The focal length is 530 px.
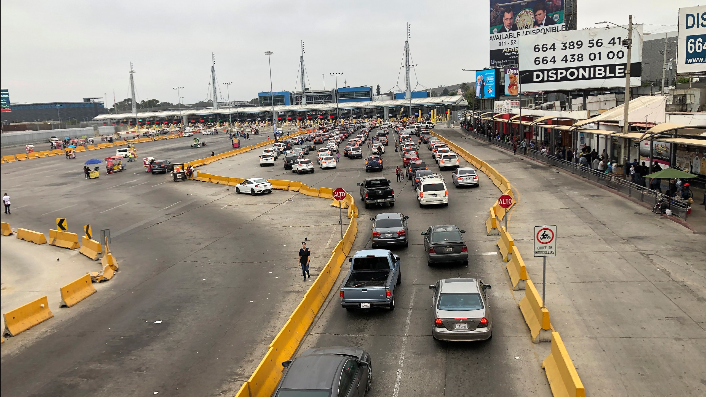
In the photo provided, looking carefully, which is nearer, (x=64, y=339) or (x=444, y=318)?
(x=444, y=318)

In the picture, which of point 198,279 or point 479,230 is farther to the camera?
point 479,230

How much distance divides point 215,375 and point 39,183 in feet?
164

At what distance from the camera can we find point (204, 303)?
676 inches

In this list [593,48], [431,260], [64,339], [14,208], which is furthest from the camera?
[593,48]

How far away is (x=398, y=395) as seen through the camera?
10250mm

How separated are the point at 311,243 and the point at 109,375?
13427 millimetres

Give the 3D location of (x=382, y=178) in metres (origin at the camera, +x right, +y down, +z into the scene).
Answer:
(1.71, -1.18, 31.33)

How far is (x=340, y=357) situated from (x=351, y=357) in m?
0.33

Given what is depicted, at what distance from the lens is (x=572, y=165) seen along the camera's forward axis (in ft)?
124

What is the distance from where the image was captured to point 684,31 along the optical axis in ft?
99.9

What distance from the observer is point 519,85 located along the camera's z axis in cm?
5800

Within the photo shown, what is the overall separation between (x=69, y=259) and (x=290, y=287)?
13743 mm

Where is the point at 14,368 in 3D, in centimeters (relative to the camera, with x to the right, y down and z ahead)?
(-817, 410, 1283)

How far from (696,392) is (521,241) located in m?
12.1

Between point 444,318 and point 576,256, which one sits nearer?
point 444,318

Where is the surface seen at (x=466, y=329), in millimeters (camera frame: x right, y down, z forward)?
(2537, 2926, 11922)

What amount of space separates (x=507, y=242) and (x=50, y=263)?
20.8 m

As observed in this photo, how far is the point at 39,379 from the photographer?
39.5ft

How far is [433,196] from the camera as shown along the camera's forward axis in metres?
29.6

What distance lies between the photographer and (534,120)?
56094mm

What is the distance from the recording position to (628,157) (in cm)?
3397

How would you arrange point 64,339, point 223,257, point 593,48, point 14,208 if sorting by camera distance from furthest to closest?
point 593,48
point 14,208
point 223,257
point 64,339
